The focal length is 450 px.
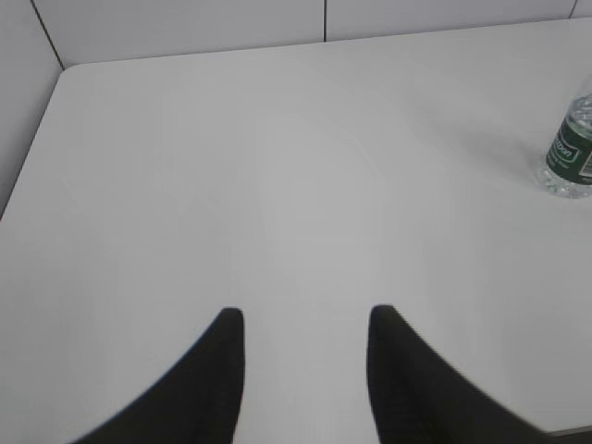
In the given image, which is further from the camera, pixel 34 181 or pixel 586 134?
pixel 34 181

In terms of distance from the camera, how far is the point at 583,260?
1.327 ft

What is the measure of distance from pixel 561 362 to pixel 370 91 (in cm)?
37.9

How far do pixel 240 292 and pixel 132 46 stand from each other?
45.3cm

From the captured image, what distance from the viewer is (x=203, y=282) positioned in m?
0.41

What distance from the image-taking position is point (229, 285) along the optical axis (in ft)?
1.35

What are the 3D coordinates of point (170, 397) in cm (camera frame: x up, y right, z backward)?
(-3.3, -2.2, -7.9)

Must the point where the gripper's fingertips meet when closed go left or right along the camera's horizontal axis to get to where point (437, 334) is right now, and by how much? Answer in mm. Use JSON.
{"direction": "right", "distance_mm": 111}

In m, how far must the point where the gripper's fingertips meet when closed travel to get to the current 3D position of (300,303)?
0.28

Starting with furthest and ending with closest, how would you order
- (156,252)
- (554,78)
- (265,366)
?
(554,78)
(156,252)
(265,366)

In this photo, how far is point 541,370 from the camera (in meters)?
0.34

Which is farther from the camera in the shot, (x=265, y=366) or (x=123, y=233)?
(x=123, y=233)

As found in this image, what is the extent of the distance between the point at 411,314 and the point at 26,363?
0.32 meters

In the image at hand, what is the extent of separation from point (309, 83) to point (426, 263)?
1.024 feet

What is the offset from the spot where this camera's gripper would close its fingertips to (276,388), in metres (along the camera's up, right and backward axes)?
(-0.102, -0.018, -0.228)

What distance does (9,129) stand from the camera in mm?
554

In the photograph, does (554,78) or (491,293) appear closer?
(491,293)

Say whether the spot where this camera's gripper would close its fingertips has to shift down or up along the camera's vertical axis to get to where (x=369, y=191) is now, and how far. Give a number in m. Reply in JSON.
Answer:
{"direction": "up", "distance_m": 0.052}

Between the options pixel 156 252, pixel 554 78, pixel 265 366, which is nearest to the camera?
pixel 265 366

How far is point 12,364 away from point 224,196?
23.7 centimetres

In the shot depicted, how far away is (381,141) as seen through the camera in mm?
527

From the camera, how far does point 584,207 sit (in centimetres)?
44.3

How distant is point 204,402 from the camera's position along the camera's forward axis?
0.08m

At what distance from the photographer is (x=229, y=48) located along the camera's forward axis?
689mm

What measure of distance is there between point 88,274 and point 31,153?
0.722 feet

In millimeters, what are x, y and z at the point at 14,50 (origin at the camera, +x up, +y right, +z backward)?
(195, -351, -572)

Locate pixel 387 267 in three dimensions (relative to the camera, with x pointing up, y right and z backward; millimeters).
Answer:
(-55, 82, -412)
